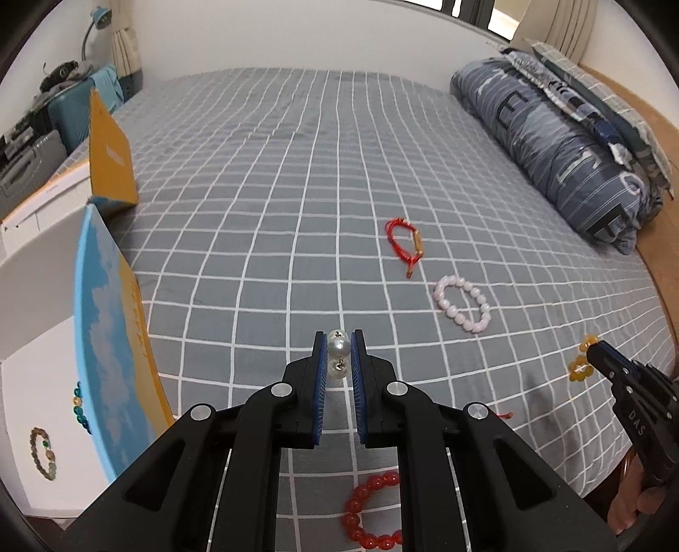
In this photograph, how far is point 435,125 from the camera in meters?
0.677

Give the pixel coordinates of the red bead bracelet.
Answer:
(374, 515)

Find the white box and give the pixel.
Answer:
[25, 306]

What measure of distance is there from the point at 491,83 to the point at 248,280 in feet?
3.316

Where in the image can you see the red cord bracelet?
(504, 414)

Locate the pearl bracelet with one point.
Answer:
[338,348]

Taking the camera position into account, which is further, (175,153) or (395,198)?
(175,153)

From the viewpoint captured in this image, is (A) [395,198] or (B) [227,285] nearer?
(B) [227,285]

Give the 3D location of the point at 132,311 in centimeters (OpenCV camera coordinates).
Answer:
(-19.2, 3.0, 18.7)

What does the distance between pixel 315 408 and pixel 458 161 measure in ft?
2.121

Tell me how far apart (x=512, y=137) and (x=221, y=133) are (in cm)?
83.4

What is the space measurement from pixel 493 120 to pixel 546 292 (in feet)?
2.316

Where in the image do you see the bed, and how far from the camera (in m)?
(296, 191), 0.368 m

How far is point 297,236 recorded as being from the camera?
30.7 cm

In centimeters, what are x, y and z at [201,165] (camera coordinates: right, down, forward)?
(-25.0, -20.9, 40.1)

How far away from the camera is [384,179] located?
425 millimetres

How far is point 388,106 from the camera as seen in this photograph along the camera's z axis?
0.696 metres

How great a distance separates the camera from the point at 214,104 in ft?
2.004

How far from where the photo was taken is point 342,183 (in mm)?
396

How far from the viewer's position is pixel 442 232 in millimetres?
348

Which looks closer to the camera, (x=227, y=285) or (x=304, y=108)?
(x=227, y=285)

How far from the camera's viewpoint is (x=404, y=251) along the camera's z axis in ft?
1.002
